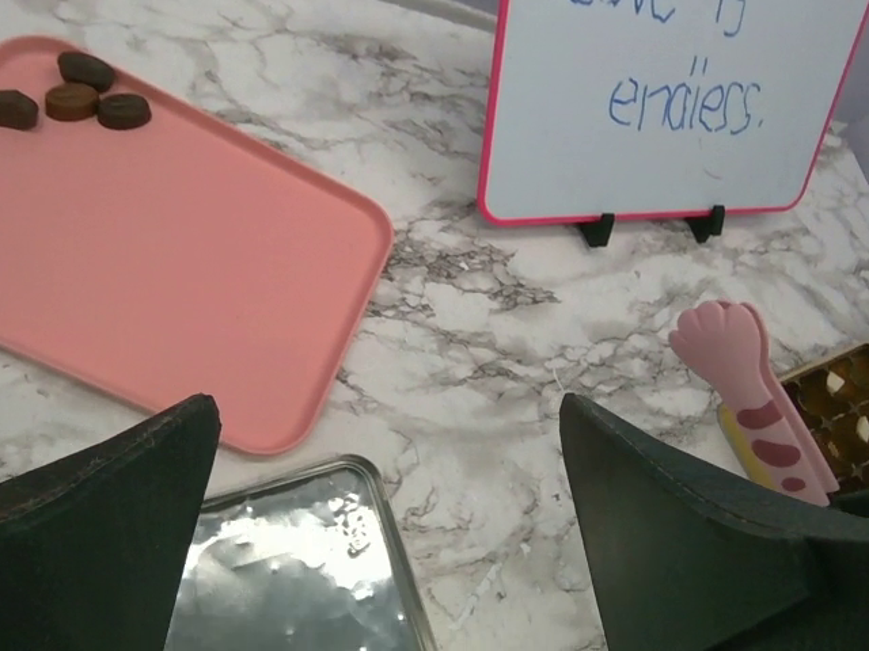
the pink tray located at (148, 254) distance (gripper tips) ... 30.5 cm
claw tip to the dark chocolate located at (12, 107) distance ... 38.4 cm
